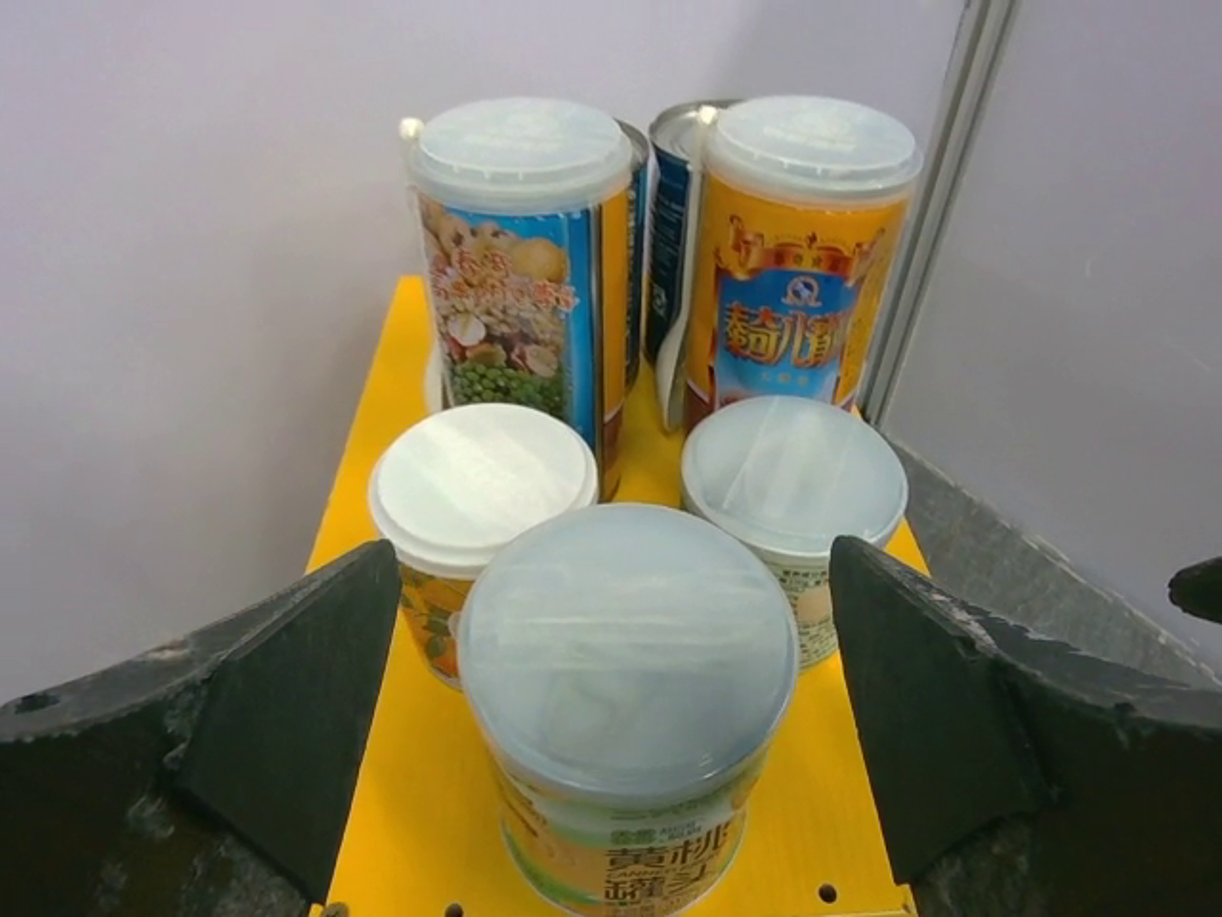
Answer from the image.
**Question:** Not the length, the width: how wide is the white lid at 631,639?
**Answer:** around 7.3 centimetres

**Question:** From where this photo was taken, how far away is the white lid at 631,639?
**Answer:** around 15.9 centimetres

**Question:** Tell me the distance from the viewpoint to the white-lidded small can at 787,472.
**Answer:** around 22.2 centimetres

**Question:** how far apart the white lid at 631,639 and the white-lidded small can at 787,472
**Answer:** around 8.6 centimetres

